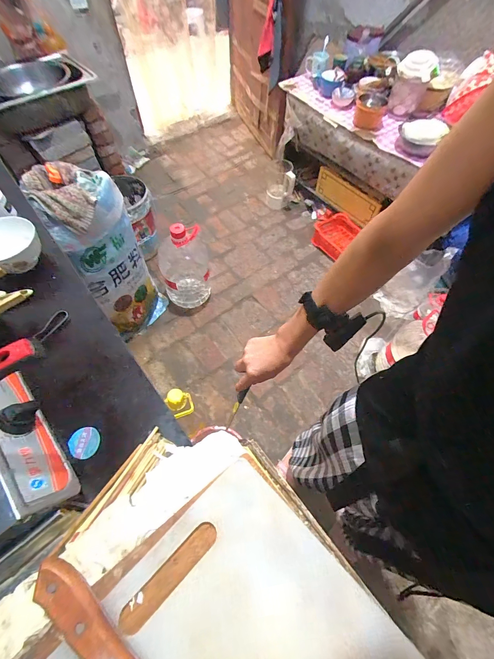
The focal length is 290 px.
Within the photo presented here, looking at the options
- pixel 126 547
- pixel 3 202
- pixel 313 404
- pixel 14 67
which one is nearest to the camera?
pixel 126 547

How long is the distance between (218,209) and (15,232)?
1.37m

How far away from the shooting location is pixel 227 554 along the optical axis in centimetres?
30.2

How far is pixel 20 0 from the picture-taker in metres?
1.28

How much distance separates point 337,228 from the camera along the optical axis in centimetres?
170.7

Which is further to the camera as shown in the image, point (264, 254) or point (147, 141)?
point (147, 141)

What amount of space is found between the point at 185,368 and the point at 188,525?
102.6 cm

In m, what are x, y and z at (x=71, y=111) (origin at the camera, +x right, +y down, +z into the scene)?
(-0.820, -1.019, 1.350)

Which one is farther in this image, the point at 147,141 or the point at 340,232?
the point at 147,141

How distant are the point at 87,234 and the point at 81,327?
1.594 feet

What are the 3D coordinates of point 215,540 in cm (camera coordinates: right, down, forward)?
(-3.3, 22.6, 31.0)

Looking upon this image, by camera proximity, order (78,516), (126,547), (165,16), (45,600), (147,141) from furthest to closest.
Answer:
1. (147,141)
2. (165,16)
3. (78,516)
4. (126,547)
5. (45,600)

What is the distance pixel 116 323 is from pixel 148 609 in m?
1.13

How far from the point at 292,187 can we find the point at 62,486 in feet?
6.23

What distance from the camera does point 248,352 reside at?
0.51 meters

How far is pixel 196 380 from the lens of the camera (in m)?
1.29

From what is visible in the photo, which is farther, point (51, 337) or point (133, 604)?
point (51, 337)

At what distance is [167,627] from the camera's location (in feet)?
0.89

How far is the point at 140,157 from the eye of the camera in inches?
84.27

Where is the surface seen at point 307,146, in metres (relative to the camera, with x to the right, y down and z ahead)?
(0.356, -1.066, 1.691)

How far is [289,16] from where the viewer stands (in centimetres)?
160.5

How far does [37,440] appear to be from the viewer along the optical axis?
441 millimetres

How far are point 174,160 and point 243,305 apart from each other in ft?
4.92
